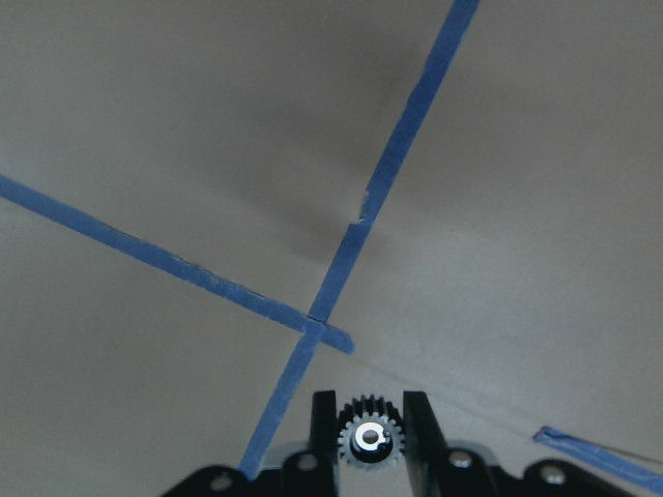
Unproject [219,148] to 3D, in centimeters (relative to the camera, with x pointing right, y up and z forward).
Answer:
(-5.2, 4.6, 22.0)

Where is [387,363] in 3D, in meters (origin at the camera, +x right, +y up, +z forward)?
(0.027, -0.057, 0.236)

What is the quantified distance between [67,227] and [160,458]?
12.8 centimetres

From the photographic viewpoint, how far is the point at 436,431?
0.13 metres

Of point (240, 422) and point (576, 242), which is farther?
point (240, 422)

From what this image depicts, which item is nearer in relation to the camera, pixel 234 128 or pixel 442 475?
pixel 442 475

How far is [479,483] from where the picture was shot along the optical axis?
0.10m

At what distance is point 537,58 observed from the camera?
0.675 ft

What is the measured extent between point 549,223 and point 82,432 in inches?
10.10

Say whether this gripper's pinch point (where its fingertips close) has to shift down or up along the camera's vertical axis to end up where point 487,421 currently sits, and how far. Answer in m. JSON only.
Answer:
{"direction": "down", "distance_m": 0.029}

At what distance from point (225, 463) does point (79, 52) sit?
8.32 inches

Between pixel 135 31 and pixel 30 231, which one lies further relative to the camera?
pixel 30 231

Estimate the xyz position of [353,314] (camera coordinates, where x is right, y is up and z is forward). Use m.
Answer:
(0.010, -0.032, 0.232)

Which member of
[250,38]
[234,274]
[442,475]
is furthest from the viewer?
[234,274]

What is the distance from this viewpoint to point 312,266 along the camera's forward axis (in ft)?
0.75

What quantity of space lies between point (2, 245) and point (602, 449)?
1.026ft

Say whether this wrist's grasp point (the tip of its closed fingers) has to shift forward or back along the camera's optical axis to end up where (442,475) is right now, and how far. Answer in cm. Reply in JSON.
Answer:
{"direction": "back", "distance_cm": 5.2}

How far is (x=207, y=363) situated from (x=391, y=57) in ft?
0.55

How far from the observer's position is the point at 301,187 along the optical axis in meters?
0.22

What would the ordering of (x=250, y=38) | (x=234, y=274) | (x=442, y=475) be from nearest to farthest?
(x=442, y=475)
(x=250, y=38)
(x=234, y=274)

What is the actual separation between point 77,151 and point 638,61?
25.2 centimetres

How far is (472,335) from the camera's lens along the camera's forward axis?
0.758 ft

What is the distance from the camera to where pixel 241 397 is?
0.24 metres

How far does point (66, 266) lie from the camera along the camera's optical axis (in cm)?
23.5

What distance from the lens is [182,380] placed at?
0.24 m

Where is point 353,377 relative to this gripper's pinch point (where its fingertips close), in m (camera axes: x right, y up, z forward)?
(-0.002, -0.006, 0.078)

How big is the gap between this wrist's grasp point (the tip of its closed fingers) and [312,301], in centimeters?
8.1
